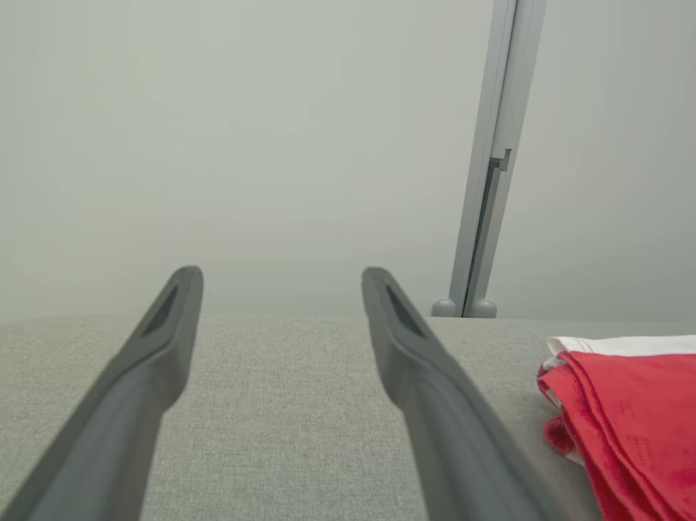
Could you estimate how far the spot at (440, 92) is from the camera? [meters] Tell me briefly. About 0.649 m.
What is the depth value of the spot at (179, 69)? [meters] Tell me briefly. Depth: 0.602 m.
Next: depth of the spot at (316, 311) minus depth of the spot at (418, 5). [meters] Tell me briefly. Something like 0.180 m.
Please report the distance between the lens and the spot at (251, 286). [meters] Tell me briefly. Approximately 0.756 m.
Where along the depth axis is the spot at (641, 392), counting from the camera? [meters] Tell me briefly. The camera is 0.268 m from the spot at (641, 392).
